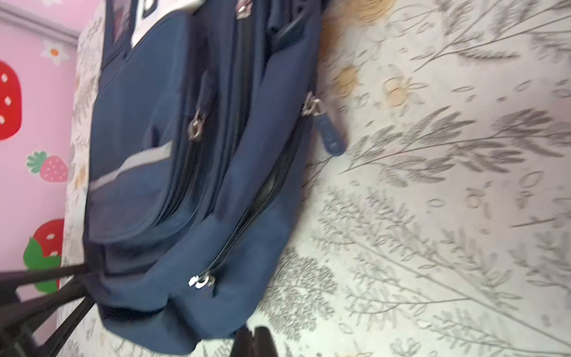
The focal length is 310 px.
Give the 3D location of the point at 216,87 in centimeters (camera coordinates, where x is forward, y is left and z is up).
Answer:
(19.0, 4.4, 5.3)

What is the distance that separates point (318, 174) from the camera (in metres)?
0.222

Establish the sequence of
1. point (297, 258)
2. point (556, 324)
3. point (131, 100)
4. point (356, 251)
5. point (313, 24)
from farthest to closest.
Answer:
point (131, 100) > point (297, 258) > point (356, 251) > point (313, 24) > point (556, 324)

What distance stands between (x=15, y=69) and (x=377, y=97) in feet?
2.793

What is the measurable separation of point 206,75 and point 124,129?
122 mm

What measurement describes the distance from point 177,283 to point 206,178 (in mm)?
67

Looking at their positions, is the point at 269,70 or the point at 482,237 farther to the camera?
the point at 269,70

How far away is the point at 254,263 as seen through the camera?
8.28 inches

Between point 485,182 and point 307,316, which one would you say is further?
point 307,316

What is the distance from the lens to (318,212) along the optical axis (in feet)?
0.721

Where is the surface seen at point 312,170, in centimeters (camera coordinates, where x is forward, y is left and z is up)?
(22.6, -1.8, 0.6)

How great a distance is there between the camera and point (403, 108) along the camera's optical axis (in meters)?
0.189

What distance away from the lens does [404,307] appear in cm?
17.9

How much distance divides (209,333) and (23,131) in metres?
0.728

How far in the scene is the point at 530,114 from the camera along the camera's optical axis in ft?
0.499

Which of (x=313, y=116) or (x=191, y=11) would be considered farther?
(x=191, y=11)

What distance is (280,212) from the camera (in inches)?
7.78

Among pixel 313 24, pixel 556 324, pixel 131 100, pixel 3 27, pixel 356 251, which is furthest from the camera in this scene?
pixel 3 27

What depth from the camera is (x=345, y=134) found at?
212mm

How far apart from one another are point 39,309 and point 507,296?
1.032ft

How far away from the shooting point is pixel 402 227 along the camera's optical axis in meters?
0.183

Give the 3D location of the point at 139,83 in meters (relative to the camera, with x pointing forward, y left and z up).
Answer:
(0.244, 0.121, 0.073)
